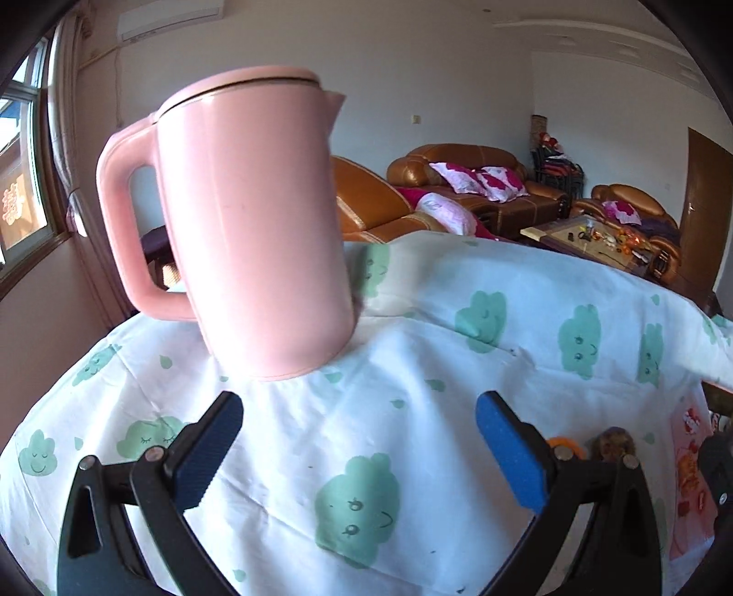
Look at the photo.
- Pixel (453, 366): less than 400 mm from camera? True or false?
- true
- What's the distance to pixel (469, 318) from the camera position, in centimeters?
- 22.2 cm, roughly.
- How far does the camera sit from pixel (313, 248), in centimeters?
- Somewhere near 18.1 cm.
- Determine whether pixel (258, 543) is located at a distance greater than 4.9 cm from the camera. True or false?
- true
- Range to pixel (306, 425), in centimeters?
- Depth: 16.9 cm.
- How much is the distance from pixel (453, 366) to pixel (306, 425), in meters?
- I get 0.110 m.
